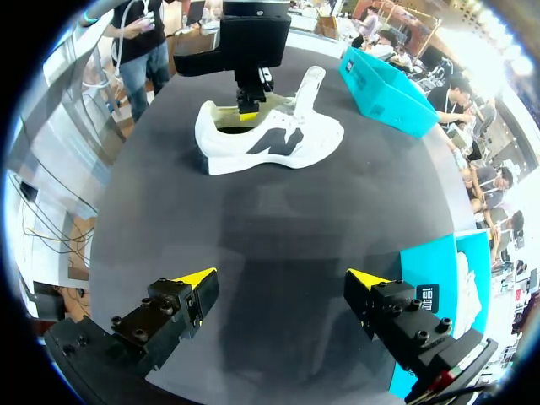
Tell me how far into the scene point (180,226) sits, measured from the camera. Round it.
about 25 centimetres
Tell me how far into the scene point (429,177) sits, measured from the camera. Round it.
about 43 centimetres
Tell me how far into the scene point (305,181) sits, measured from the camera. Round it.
about 33 centimetres
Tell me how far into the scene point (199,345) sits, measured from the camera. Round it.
about 19 centimetres
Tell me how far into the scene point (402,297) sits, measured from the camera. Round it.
about 6 centimetres
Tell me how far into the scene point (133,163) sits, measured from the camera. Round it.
about 27 centimetres
